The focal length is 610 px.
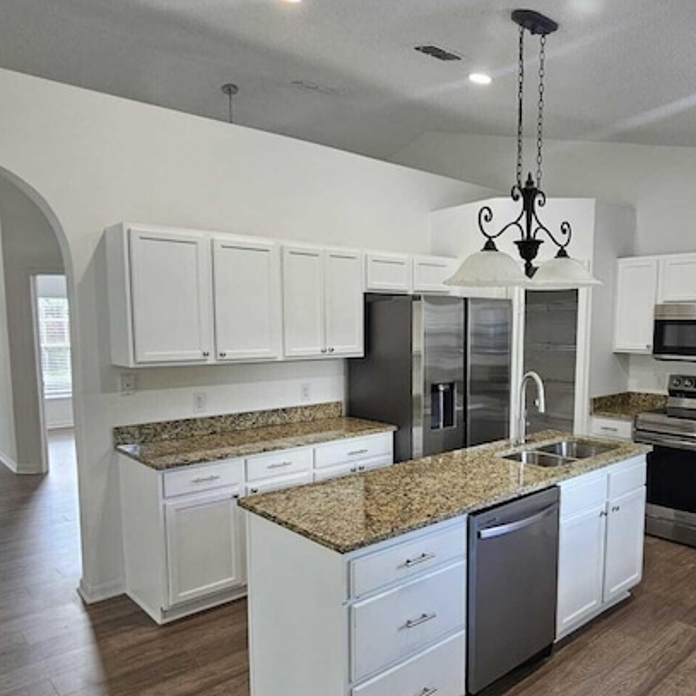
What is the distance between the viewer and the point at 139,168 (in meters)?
3.90

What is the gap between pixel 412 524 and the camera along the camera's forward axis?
215cm

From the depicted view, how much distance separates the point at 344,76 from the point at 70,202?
1.82 metres

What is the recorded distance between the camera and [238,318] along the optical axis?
3882 mm

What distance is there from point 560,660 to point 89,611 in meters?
2.63

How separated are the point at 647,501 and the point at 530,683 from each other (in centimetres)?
233

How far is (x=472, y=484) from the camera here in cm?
263

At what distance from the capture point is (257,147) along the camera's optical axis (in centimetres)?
436

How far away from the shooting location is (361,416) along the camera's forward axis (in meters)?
4.67

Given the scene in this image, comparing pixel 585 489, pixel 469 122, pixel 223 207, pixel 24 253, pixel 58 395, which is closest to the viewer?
pixel 585 489

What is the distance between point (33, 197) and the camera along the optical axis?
12.2 ft

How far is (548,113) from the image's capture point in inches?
164

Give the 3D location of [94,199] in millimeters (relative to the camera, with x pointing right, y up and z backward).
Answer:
(-1422, 841, -3770)

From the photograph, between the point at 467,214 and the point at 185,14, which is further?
the point at 467,214

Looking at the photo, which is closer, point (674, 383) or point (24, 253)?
point (674, 383)

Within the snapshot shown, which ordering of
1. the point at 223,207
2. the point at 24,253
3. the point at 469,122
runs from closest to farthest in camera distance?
the point at 223,207 < the point at 469,122 < the point at 24,253

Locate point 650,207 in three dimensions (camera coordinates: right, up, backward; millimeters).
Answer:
(2568, 1185, -4923)

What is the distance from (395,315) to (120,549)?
2.29 m

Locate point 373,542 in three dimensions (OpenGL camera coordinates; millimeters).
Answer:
(94, -669, -2050)

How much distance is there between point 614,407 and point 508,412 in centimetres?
93

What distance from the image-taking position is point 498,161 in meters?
5.97

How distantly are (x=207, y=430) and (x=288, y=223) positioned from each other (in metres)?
1.57
